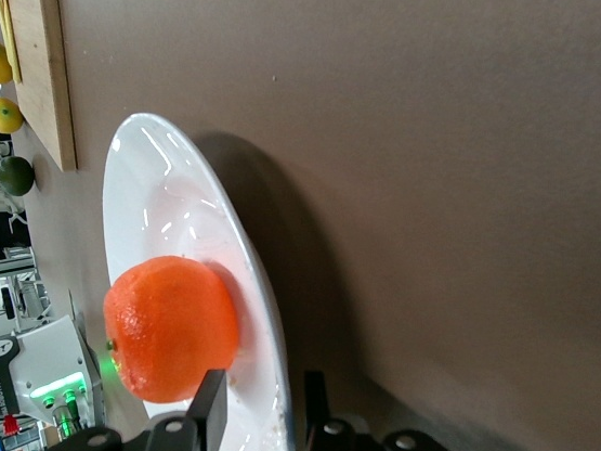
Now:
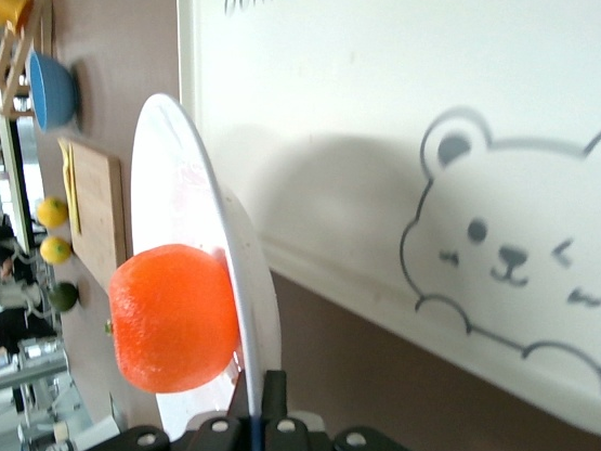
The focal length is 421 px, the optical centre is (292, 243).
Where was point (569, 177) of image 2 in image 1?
out of view
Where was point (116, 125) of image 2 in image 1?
out of view
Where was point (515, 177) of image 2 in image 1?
out of view
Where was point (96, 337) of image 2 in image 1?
[52, 223]
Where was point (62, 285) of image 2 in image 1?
[13, 161]
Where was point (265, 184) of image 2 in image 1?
out of view
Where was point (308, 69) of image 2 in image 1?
out of view
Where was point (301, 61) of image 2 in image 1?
out of view
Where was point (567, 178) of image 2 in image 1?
out of view
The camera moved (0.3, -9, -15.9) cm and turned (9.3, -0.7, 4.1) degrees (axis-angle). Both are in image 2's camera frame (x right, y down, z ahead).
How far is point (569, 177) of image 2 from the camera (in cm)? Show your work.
In image 1: out of view, so can't triangulate
Estimated depth ≈ 15.3 cm
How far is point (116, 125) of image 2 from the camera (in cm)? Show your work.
In image 1: out of view, so can't triangulate
Estimated depth ≈ 58.3 cm
